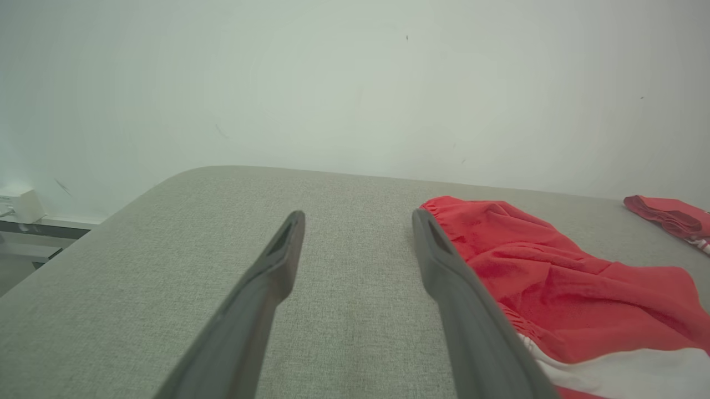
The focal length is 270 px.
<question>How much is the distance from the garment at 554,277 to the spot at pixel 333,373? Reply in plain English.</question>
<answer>Around 19.5 cm, point to point.</answer>
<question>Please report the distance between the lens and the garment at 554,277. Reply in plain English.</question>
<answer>Its depth is about 22.0 cm.</answer>
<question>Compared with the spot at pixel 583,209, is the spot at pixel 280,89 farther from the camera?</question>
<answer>yes</answer>
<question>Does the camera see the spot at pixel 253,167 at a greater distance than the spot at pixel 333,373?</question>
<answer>yes</answer>
